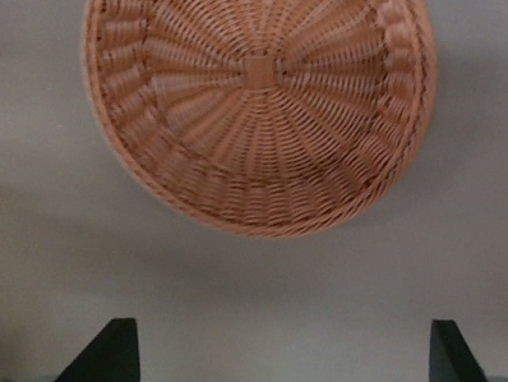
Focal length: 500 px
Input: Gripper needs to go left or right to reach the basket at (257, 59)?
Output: Should be left.
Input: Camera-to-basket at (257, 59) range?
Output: It's 44.0 cm away.
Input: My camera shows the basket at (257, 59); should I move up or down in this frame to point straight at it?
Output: Shift up, then it points at the basket at (257, 59).
